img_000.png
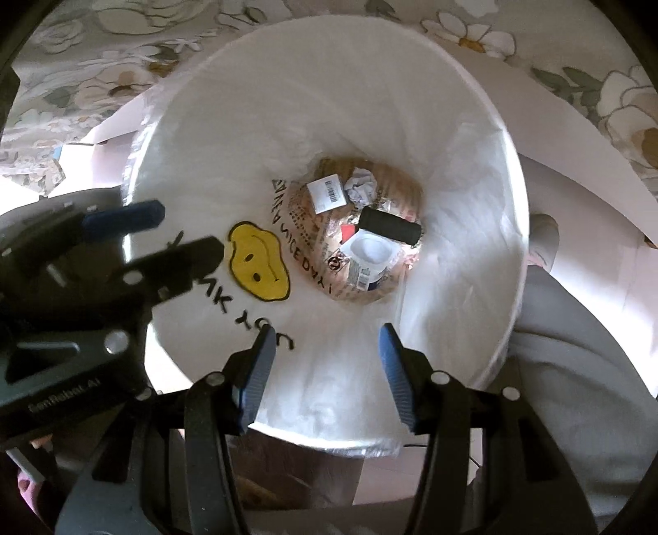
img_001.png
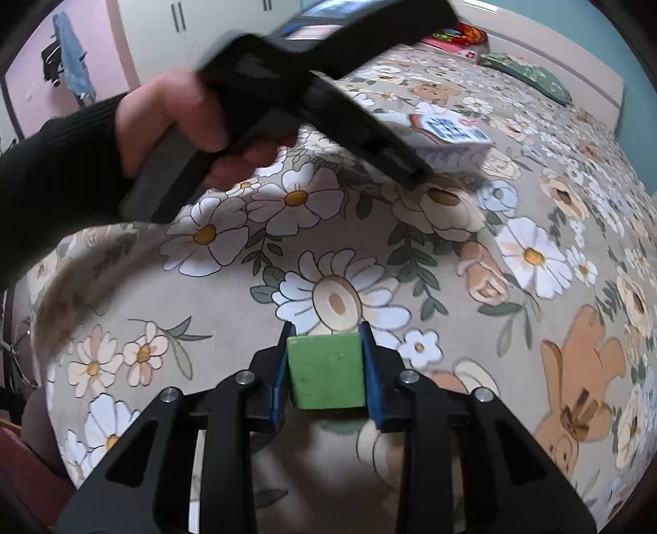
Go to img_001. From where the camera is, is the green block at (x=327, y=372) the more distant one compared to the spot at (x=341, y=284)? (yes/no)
No.

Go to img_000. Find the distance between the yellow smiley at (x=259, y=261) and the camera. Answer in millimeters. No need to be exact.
283 millimetres.

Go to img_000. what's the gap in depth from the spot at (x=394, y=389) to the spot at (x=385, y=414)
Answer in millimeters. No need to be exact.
39 millimetres.

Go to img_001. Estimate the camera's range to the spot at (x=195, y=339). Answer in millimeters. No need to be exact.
127 millimetres.

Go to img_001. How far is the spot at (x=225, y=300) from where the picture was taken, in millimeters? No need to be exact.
142 millimetres.

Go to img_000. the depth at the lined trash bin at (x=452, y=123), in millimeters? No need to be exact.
102 millimetres.

